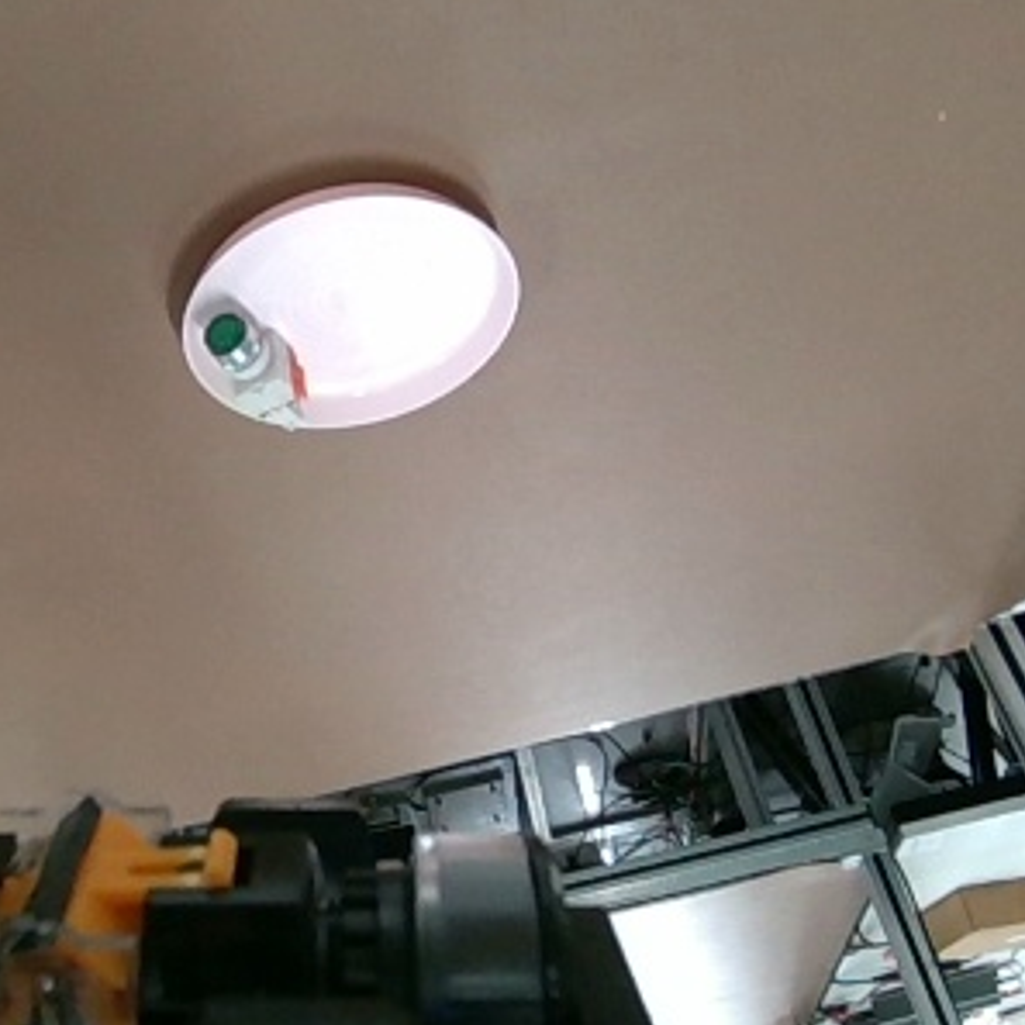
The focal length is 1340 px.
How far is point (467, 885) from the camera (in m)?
0.14
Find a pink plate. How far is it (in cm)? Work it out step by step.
Position in the image: (391, 291)
Edge pixels: (184, 308), (515, 308)
Size in pixels = 515 − 184 = 331 px
Actual size ≈ 18.1 cm
Distance = focal length × actual size / size in pixels = 1340 × 18.1 / 331 = 73.3 cm
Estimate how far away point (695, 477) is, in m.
0.93
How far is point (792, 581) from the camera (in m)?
1.09
